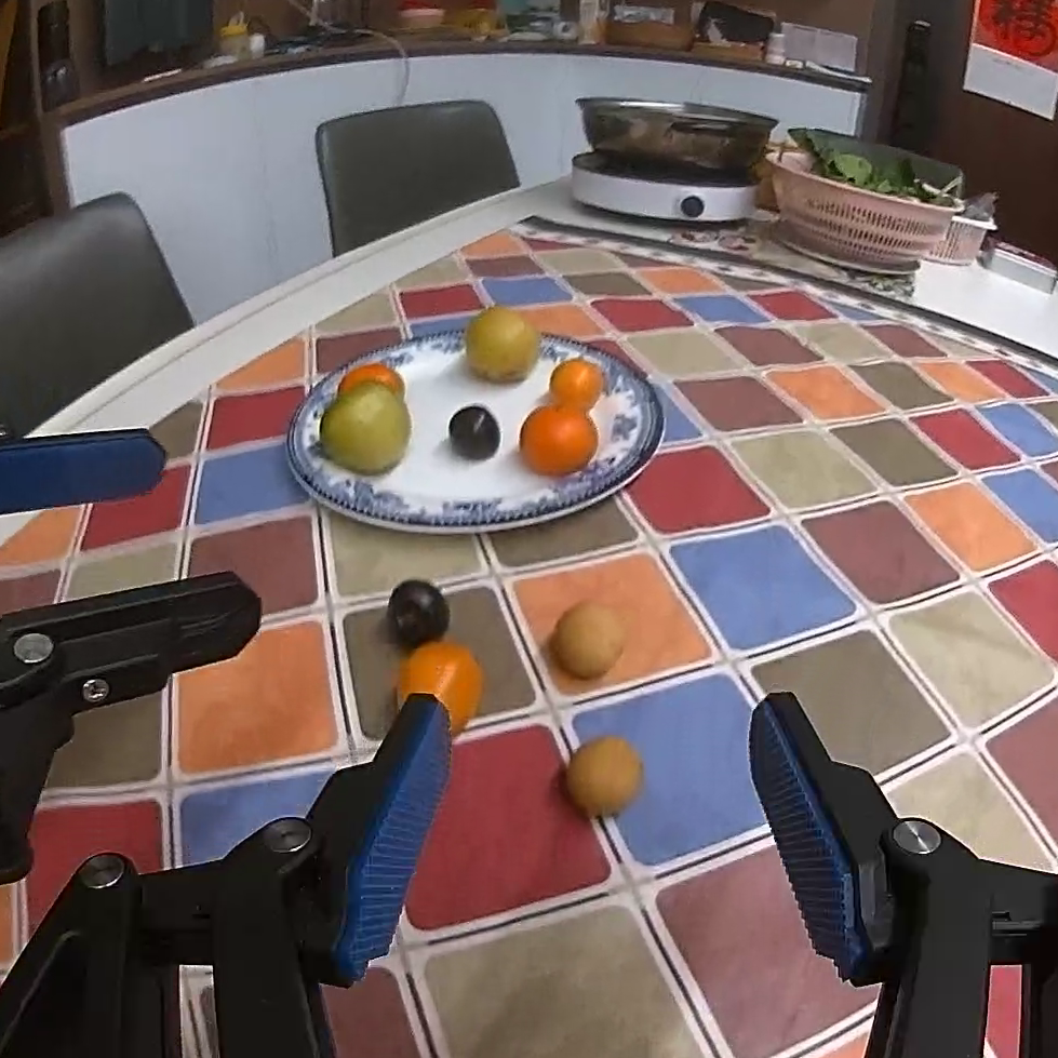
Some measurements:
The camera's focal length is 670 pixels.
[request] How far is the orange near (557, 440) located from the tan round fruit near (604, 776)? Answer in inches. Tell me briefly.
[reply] Roughly 7.0 in.
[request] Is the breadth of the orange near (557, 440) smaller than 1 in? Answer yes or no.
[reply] No.
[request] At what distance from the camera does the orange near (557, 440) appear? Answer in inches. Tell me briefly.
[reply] 12.9 in or so.
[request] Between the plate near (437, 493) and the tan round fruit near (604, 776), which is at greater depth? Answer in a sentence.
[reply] The plate is the more distant one.
